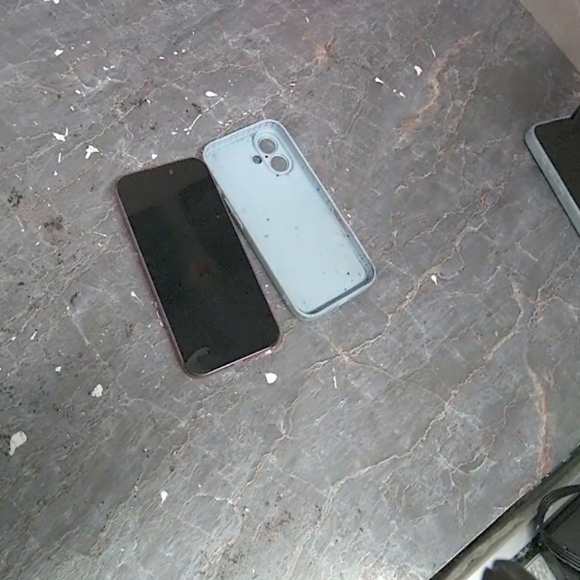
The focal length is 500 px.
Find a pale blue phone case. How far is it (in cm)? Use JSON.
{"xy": [314, 258], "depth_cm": 37.7}
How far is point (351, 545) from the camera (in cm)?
31.1
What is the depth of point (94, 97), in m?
0.389
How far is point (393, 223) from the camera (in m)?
0.406
